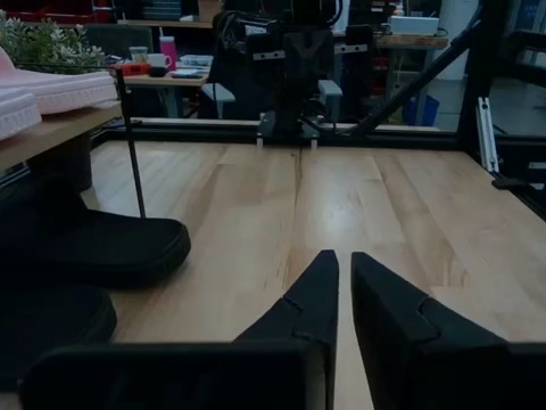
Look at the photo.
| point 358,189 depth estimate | 55.7 centimetres |
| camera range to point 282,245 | 42.2 centimetres |
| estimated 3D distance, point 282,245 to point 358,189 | 19.4 centimetres |
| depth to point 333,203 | 51.4 centimetres |
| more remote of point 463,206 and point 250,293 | point 463,206 |
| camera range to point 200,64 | 224.6 centimetres |
